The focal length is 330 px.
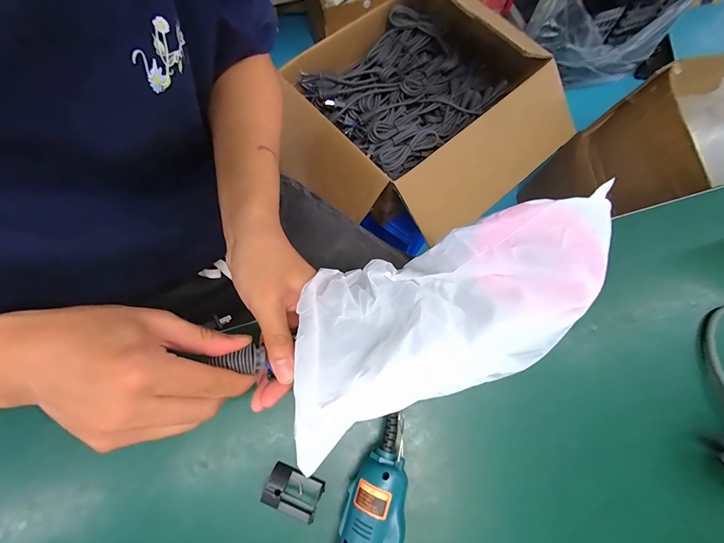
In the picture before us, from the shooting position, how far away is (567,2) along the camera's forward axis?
103.0 centimetres

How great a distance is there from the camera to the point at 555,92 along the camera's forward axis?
77.2 centimetres

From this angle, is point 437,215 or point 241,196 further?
point 437,215

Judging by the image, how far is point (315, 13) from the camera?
3.618 ft

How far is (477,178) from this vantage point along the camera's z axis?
1100mm

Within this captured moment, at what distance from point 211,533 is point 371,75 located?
0.852 meters

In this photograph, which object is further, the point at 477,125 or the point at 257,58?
the point at 477,125

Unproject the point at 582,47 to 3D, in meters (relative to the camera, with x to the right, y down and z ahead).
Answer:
(0.716, -0.729, 1.058)

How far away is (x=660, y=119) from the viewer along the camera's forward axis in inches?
25.42

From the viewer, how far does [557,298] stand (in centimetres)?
19.2

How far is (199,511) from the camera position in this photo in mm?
272

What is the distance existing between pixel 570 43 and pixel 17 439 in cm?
158.1

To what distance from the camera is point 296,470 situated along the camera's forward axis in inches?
10.49

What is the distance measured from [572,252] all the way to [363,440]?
0.711ft

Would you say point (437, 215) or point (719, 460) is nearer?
point (719, 460)

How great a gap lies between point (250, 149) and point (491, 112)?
897 millimetres

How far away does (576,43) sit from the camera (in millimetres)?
1060

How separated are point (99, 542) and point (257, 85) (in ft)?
1.391

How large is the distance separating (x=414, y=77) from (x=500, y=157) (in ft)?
1.254

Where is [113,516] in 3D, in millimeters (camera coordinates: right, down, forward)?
(-204, 201, 268)

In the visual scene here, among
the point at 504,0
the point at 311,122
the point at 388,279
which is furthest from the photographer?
the point at 504,0

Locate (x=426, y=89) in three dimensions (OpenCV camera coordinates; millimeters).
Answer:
(156, -441, 787)

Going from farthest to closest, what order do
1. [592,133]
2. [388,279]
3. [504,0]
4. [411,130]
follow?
[504,0]
[592,133]
[411,130]
[388,279]
